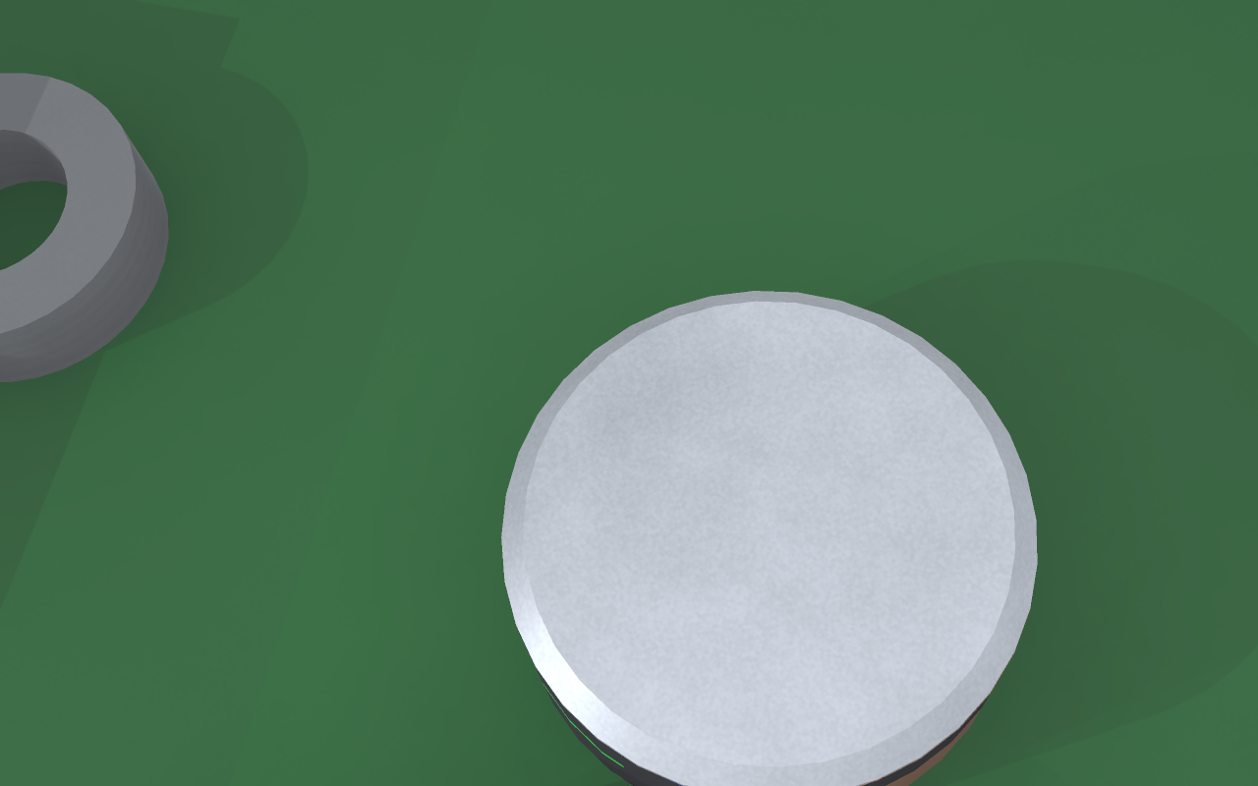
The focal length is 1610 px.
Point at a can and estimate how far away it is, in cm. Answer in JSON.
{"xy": [769, 547], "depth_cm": 25.1}
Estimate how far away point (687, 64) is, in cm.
33.0
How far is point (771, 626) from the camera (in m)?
0.246
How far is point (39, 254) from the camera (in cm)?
30.0
